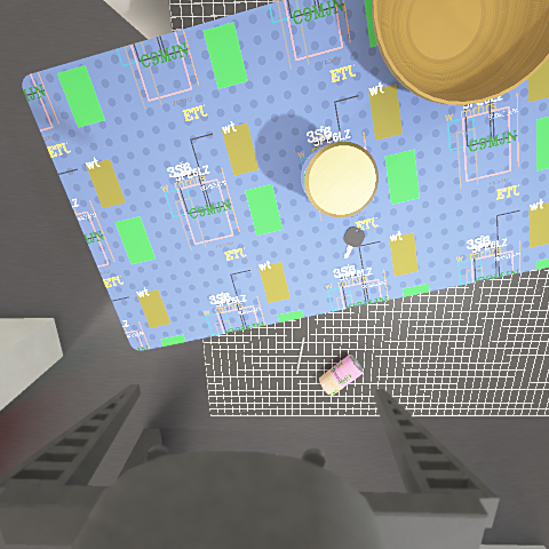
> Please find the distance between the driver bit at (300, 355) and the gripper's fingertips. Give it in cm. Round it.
40 centimeters
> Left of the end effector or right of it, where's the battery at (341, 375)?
Right
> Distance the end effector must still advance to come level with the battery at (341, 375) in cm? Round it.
33 centimeters
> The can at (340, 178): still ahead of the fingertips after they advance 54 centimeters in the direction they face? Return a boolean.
False
